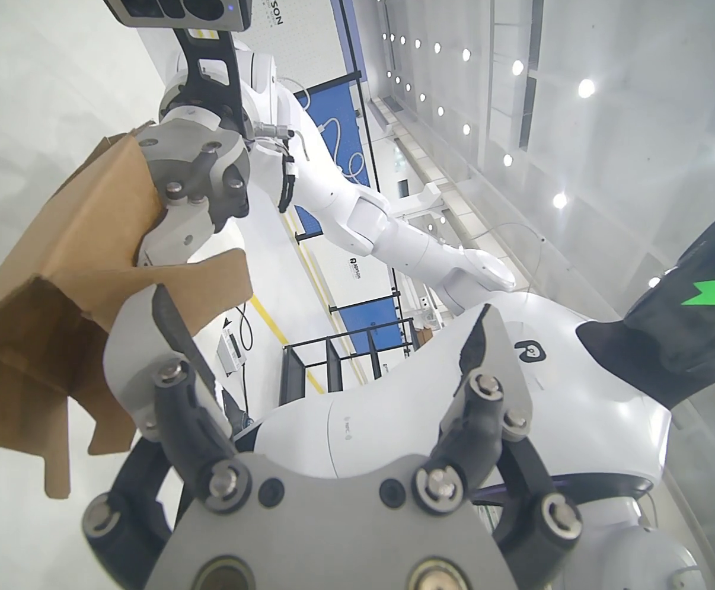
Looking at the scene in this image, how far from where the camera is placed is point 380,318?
4.277 m

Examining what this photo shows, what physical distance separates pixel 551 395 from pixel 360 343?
3689 millimetres

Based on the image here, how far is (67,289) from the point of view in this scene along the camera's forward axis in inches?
3.08

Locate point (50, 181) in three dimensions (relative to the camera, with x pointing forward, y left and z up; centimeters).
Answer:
(24.5, 31.2, 11.6)

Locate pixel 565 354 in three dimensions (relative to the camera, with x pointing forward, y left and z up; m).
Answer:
(0.358, -0.256, -0.073)

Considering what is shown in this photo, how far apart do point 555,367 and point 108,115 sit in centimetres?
65.7

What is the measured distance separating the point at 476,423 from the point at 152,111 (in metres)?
0.617

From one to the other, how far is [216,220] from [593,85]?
4454mm

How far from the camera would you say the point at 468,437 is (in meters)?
0.071

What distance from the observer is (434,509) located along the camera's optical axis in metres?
0.053

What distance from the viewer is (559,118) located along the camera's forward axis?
347.2cm

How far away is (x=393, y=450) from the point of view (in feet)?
1.410

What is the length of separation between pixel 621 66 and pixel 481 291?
3.932 meters

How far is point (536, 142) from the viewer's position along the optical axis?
12.771 feet

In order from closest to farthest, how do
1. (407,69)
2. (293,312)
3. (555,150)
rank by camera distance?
(293,312) → (555,150) → (407,69)

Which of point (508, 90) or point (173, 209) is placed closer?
point (173, 209)

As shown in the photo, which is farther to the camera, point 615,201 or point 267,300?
point 615,201

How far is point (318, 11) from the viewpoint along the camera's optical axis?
6.912ft

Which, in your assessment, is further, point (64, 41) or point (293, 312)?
point (293, 312)

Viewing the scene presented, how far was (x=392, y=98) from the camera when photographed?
20.676ft

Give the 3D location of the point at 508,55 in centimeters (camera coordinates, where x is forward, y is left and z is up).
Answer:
(376.2, -206.4, 325.4)

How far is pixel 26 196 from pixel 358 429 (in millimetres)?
506

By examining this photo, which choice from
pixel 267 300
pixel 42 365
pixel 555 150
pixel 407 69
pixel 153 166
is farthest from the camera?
pixel 407 69
